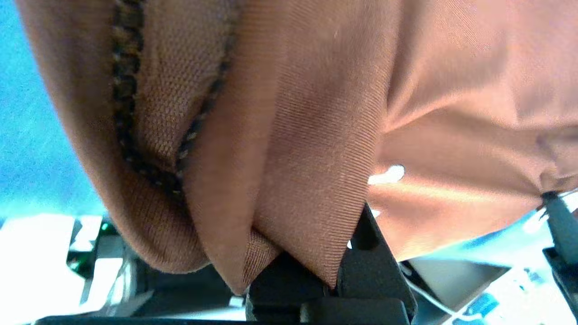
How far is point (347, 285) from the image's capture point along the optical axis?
74 millimetres

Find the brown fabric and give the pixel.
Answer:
[293, 158]

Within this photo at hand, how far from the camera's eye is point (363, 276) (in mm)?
75
